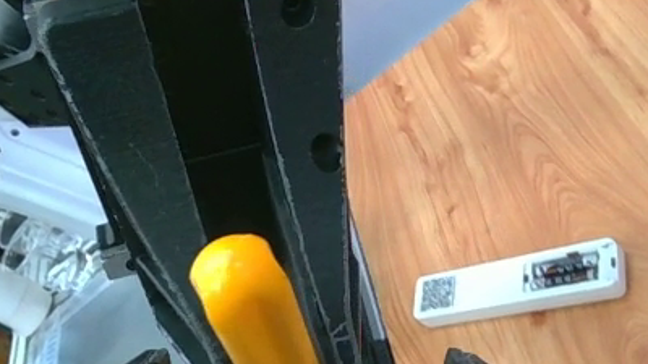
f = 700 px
Prompt: If the image were rotated by four quarter turns, would the white remote at (564, 277) sit on the left or right?
Response: right

Prompt: If the white remote at (564, 277) were dragged vertically to the bottom of the photo, would the bottom-right quarter contain it?
Response: yes

